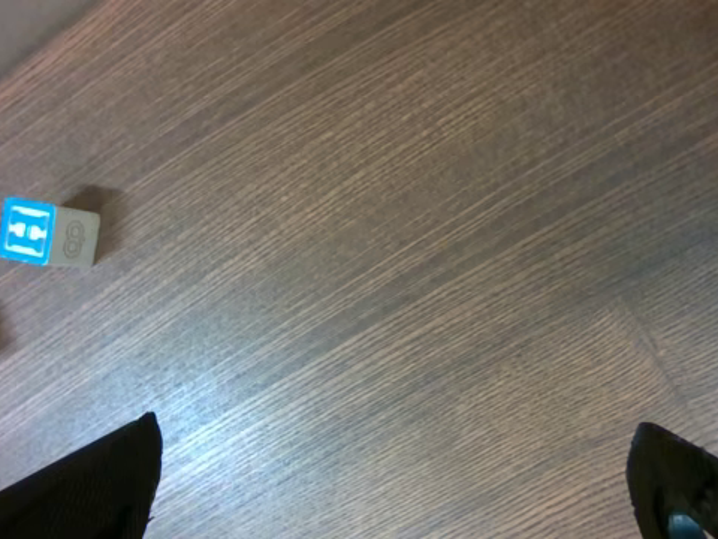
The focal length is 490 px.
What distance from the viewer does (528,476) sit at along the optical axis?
22.1 cm

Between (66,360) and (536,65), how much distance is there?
0.293m

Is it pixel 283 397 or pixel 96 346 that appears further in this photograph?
pixel 96 346

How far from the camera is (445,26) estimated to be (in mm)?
238

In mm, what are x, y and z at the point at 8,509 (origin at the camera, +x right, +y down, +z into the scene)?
(-44, 30, 64)

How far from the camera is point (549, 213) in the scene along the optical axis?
223mm

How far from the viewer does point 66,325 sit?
0.281 meters

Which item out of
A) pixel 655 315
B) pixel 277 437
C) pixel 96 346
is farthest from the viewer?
pixel 96 346

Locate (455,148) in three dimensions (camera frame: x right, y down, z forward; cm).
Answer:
(4.8, -5.9, 23.5)

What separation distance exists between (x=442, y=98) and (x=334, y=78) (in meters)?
0.057

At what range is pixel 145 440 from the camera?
93 mm

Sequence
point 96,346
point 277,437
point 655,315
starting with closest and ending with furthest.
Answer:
1. point 655,315
2. point 277,437
3. point 96,346

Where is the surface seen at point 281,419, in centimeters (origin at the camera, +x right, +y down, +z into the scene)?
(-3.9, 7.6, 25.0)

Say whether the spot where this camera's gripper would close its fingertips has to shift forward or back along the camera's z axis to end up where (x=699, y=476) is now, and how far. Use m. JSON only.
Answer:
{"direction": "back", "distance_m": 0.025}

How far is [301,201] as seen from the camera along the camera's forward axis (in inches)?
9.91

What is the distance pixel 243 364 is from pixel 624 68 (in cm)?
23.7

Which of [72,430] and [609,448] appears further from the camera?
[72,430]

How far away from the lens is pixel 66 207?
28.3 centimetres

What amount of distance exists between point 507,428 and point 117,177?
24.5cm

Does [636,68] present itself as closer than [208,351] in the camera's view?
Yes

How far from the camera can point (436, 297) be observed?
0.234 m

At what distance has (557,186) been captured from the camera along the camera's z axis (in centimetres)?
22.3

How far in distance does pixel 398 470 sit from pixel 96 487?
180mm

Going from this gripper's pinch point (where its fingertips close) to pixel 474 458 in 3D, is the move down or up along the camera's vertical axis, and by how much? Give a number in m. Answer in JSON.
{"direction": "down", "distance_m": 0.055}

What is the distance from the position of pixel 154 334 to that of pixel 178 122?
115mm

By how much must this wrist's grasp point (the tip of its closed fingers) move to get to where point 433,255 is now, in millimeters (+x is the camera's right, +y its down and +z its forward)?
(30, -41, 141)

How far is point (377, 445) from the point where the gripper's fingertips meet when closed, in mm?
152
